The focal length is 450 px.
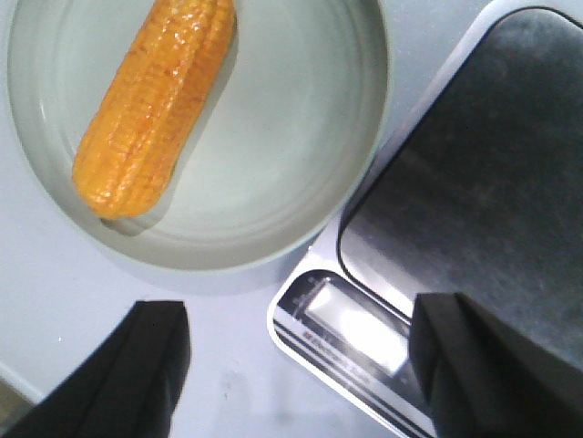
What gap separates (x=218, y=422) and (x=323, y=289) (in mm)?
116

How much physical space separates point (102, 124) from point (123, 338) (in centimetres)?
13.9

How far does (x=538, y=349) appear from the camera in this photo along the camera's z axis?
8.9cm

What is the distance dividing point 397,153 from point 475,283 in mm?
67

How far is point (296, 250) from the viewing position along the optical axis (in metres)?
0.25

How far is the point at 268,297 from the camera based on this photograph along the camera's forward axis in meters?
0.26

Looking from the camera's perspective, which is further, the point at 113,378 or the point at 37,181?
the point at 37,181

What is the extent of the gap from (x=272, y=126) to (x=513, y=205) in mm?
120

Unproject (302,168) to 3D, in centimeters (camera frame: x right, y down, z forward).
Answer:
(0.7, -2.1, 23.5)

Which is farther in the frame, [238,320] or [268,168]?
[238,320]

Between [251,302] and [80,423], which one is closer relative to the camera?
[80,423]

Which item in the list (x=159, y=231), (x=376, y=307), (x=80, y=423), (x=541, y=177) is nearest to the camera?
(x=80, y=423)

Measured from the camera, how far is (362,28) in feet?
0.71

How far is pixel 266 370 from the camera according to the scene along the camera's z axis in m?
0.26

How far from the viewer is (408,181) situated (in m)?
0.20

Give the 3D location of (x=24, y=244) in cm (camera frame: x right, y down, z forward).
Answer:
(-16.2, 2.2, 27.7)

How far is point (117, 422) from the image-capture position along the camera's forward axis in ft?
0.25

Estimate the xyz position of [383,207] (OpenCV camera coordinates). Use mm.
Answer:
(42, 0, 201)

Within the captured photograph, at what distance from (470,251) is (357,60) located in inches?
4.12

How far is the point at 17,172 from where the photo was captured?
0.27m

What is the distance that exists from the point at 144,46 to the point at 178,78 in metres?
0.02

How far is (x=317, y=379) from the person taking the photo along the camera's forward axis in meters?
0.26

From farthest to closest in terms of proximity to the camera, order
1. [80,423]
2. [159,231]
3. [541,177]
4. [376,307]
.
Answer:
[159,231] > [376,307] > [541,177] > [80,423]
